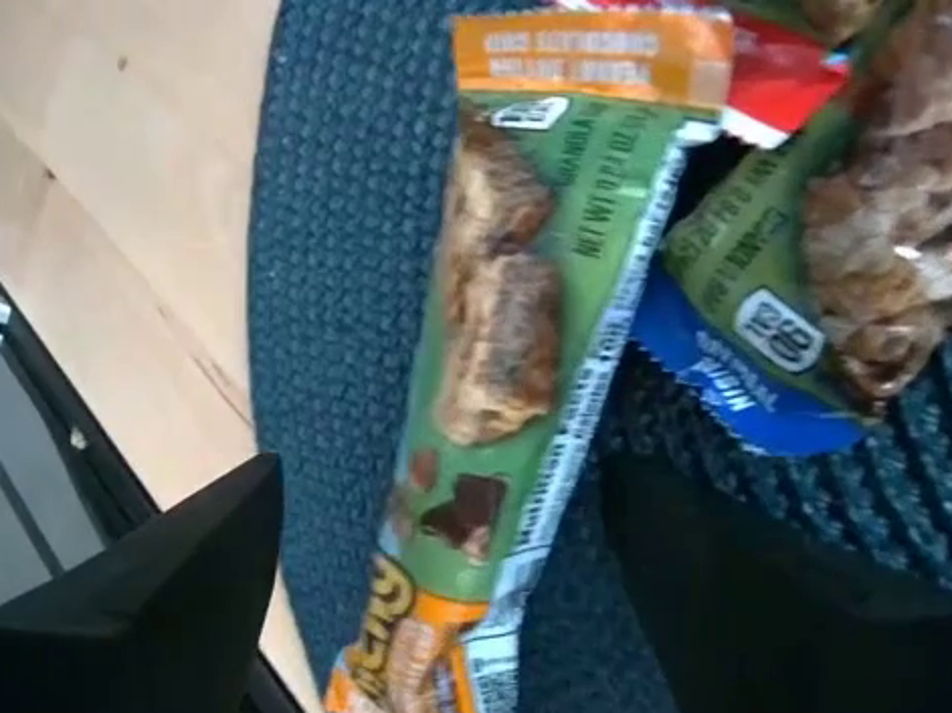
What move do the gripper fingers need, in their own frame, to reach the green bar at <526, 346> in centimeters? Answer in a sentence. Measured from the fingertips in the gripper frame, the green bar at <526, 346> lies 1.0cm to the right, 2.4cm up and 0.6cm back.
